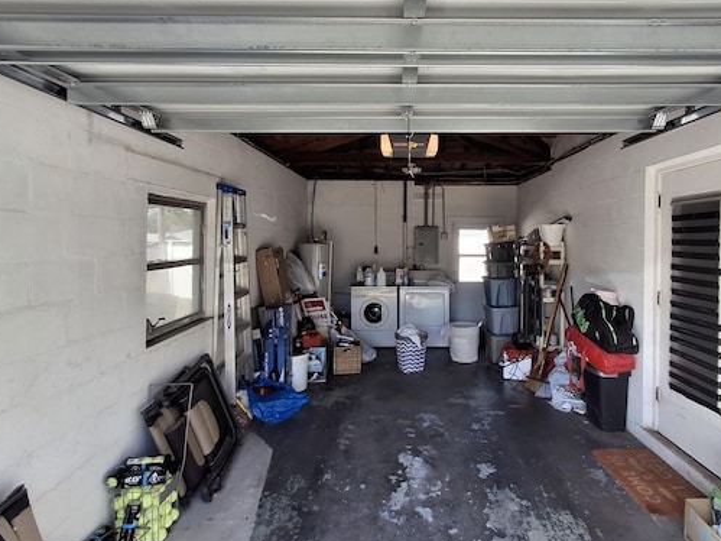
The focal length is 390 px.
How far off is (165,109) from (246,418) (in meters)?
2.52

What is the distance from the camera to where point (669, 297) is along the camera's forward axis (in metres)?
2.69

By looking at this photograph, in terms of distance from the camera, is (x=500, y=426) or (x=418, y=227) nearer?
(x=500, y=426)

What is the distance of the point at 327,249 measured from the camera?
224 inches

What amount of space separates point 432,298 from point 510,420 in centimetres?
241

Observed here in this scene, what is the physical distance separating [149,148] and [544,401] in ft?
13.1

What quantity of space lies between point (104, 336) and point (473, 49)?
226cm

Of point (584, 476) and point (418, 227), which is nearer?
point (584, 476)

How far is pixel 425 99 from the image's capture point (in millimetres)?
1812

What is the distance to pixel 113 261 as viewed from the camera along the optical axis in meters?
2.27

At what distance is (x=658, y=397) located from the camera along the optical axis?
2.85 meters

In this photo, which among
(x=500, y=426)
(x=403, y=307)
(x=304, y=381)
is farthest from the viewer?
(x=403, y=307)

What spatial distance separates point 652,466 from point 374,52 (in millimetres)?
3206

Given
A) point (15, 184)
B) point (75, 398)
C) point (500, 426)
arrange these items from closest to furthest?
1. point (15, 184)
2. point (75, 398)
3. point (500, 426)

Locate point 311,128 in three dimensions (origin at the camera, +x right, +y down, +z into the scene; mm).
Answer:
(-297, -901, 2414)

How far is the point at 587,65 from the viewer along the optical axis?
1353 mm

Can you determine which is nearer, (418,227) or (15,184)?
(15,184)

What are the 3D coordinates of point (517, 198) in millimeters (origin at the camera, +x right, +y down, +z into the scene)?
(2631, -1199, 6134)

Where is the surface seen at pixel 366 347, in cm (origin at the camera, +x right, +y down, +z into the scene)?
(11, 103, 533)

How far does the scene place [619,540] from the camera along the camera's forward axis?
2021mm

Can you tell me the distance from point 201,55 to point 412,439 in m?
2.95

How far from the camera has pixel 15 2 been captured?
1.25 meters

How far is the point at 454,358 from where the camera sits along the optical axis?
5.19 metres
